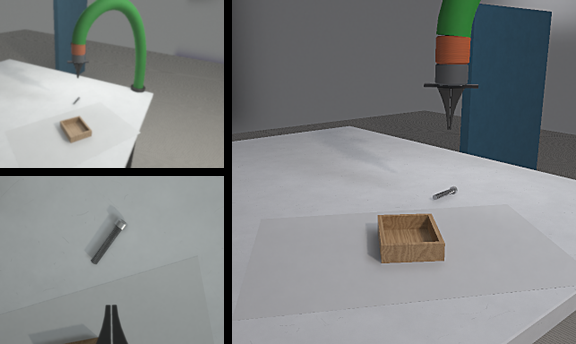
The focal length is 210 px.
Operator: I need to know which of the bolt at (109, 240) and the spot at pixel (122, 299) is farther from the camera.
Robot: The spot at pixel (122, 299), by depth.
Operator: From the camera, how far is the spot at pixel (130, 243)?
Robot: Estimated at 0.272 metres.
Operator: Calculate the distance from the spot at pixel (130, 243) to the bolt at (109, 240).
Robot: I get 0.030 metres.
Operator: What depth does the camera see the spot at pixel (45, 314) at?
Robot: Around 0.316 metres.
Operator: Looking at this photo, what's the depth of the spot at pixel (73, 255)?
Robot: Its depth is about 0.279 metres.
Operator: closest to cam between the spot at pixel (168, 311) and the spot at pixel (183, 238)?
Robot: The spot at pixel (183, 238), it seems.
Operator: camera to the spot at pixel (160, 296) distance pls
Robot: Roughly 0.304 metres.
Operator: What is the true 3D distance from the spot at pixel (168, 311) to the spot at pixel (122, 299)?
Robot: roughly 0.073 metres
